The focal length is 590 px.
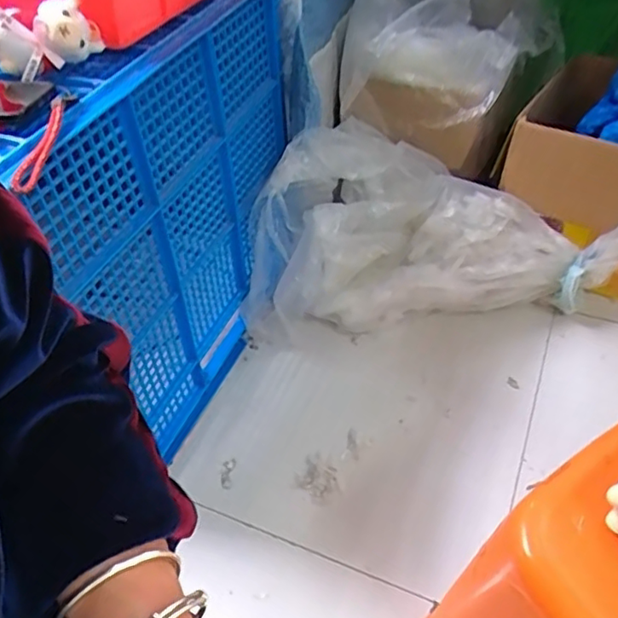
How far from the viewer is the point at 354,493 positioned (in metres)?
0.846

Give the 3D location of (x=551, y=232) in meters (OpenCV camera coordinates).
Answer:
(0.402, -0.126, 1.008)

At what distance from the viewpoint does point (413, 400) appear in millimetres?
970

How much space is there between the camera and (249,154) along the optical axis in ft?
3.083

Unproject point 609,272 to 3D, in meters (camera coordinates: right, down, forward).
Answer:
(0.505, -0.060, 1.022)

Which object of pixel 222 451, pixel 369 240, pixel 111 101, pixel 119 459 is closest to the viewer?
pixel 119 459

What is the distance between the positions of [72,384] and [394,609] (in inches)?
23.14

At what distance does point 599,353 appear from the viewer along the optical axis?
3.539 feet

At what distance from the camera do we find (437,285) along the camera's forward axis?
1014mm

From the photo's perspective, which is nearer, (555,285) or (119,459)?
(119,459)

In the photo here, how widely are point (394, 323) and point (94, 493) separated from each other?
2.620ft

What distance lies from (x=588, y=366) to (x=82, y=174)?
0.929m

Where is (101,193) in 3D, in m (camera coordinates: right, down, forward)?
(-0.221, -0.123, 0.632)

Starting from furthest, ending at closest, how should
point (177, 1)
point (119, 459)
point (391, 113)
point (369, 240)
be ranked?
point (391, 113) → point (369, 240) → point (177, 1) → point (119, 459)

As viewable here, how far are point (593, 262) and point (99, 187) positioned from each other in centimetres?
79.1

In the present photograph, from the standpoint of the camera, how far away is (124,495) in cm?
31.6

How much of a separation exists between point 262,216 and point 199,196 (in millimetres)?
160

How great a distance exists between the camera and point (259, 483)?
0.868 metres

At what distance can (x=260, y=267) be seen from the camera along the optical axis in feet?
3.324

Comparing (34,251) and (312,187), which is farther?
(312,187)

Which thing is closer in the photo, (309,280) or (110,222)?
(110,222)

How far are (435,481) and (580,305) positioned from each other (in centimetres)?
45.4

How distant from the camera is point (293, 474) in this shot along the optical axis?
87.0 cm
